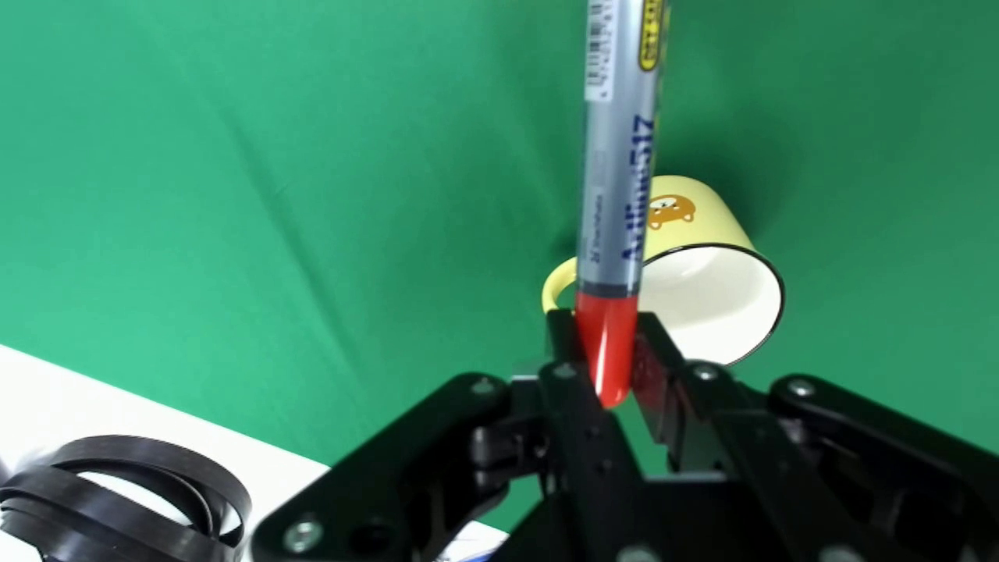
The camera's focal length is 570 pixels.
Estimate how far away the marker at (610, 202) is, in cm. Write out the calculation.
Actual size ≈ 1.6 cm
Endpoints: (581, 201), (649, 204)
Apparent size = sqrt((649 - 581)^2 + (204 - 201)^2) = 68 px
Distance = focal length * actual size / apparent size = 570 * 1.6 / 68 = 13.4 cm
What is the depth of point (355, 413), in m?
0.492
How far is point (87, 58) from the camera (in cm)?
30.0
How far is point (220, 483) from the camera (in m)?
0.576
